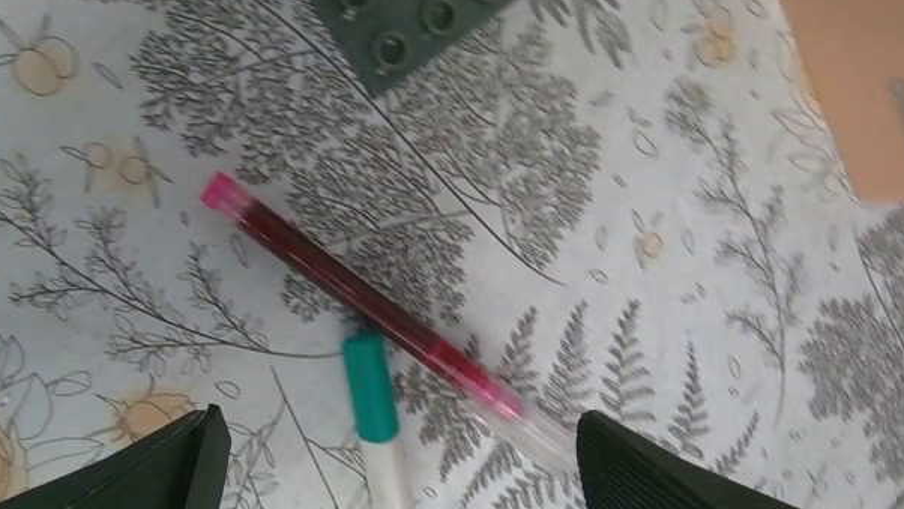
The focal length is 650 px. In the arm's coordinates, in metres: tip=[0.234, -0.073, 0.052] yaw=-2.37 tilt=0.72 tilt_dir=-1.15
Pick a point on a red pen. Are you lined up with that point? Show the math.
Red pen: pixel (524, 427)
Spot straight below the gripper: (362, 377)
Offset right in the picture ≈ 0.053 m
Offset up in the picture ≈ -0.021 m
Picture right, in the arm's axes = (cos(yaw), sin(yaw)) = (cos(-2.37), sin(-2.37)) = (-0.717, -0.697)
Picture up, in the arm's axes = (-sin(yaw), cos(yaw)) = (0.697, -0.717)
Move = offset right * picture right + offset up * picture up = 0.053 * (-0.717, -0.697) + (-0.021) * (0.697, -0.717) = (-0.053, -0.022) m
Target = tip + move = (0.234, -0.073) + (-0.053, -0.022) = (0.181, -0.095) m
Distance to move = sqrt((-0.053)^2 + (-0.022)^2) = 0.057 m
Lined up (within 0.02 m)? 0.057 >= 0.02, so no
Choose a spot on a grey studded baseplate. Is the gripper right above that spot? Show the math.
Grey studded baseplate: pixel (397, 12)
Spot straight below the gripper: (362, 377)
Offset right in the picture ≈ 0.011 m
Offset up in the picture ≈ 0.097 m
Picture right, in the arm's axes = (cos(yaw), sin(yaw)) = (cos(-2.37), sin(-2.37)) = (-0.717, -0.697)
Picture up, in the arm's axes = (-sin(yaw), cos(yaw)) = (0.697, -0.717)
Move = offset right * picture right + offset up * picture up = 0.011 * (-0.717, -0.697) + 0.097 * (0.697, -0.717) = (0.060, -0.077) m
Target = tip + move = (0.234, -0.073) + (0.060, -0.077) = (0.294, -0.150) m
Distance to move = sqrt(0.060^2 + (-0.077)^2) = 0.098 m
Lined up (within 0.02 m)? 0.098 >= 0.02, so no
